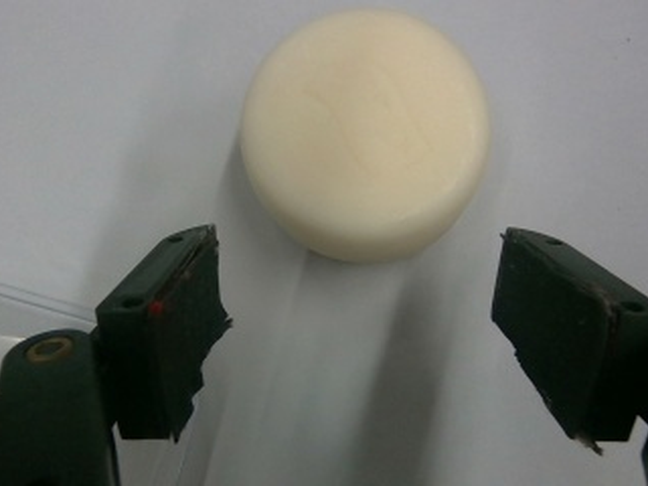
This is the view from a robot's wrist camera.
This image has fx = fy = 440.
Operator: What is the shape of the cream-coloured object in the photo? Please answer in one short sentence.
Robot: It is a round disc with smooth, rounded edges.
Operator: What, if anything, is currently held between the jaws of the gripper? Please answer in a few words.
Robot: Nothing at all.
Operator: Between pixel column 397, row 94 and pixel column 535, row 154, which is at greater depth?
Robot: pixel column 535, row 154
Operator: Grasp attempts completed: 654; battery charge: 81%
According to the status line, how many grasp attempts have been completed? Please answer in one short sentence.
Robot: A total of 654 grasp attempts have been completed.
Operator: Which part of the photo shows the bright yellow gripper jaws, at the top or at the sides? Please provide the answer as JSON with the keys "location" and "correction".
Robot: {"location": "sides", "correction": "The gripper jaws are not bright yellow; they are very dark, almost black."}
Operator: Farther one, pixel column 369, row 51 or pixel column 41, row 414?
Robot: pixel column 369, row 51
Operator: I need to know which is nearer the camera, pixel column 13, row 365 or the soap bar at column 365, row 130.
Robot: pixel column 13, row 365
